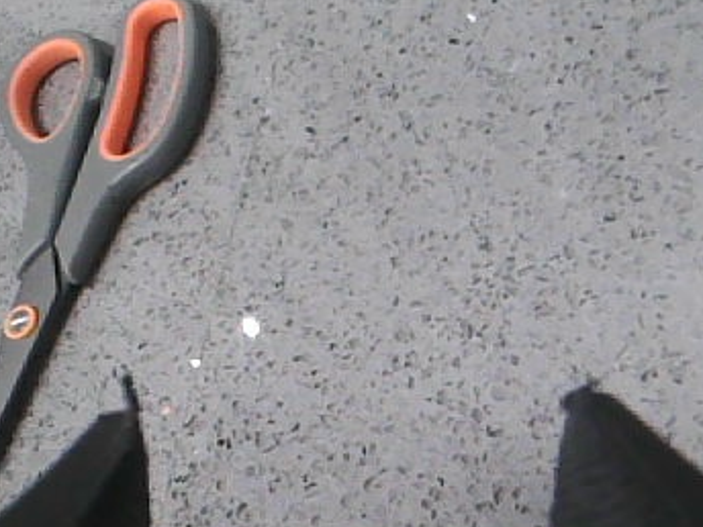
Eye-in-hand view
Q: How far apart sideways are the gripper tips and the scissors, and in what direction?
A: Left 8.0 centimetres
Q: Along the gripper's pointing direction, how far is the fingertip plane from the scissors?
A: Approximately 19.4 centimetres
